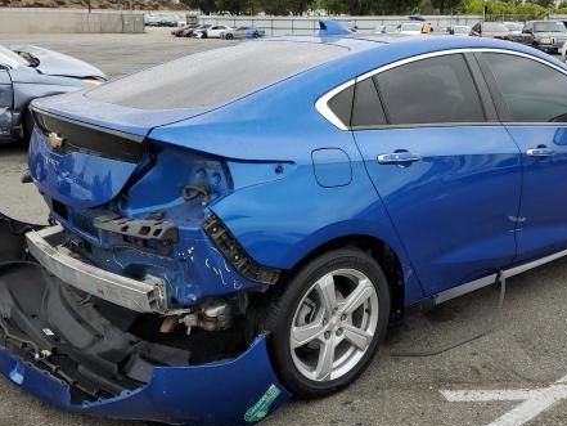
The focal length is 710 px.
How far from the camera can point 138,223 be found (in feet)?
9.26

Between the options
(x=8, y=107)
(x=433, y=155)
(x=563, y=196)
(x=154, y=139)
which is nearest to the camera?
(x=154, y=139)

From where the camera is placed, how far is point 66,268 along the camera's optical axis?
316 centimetres

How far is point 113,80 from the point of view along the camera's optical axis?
403cm

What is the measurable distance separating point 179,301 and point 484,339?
1807 millimetres

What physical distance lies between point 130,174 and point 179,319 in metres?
0.62

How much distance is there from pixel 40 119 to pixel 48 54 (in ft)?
21.2

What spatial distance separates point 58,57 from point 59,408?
7.13 metres

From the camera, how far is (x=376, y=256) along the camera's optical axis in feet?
10.9

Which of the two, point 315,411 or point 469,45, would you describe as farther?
point 469,45

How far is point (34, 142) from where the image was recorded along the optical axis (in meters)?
3.61

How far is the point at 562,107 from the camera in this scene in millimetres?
4156

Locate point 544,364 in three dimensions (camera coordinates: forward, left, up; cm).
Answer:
(349, -131, -76)

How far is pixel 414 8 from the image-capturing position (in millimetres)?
74807

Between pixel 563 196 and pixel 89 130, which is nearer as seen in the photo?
pixel 89 130

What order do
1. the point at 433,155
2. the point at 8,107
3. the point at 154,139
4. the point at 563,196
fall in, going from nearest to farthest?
the point at 154,139
the point at 433,155
the point at 563,196
the point at 8,107

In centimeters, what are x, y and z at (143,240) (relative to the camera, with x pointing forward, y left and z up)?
(285, 55, -11)

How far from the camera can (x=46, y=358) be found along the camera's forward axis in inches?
124

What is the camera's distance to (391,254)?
10.8 feet

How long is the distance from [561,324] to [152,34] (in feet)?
203

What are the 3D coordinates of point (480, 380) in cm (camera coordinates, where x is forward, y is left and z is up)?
(335, -94, -80)

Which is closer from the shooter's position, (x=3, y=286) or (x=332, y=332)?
(x=332, y=332)

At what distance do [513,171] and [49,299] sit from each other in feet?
8.07
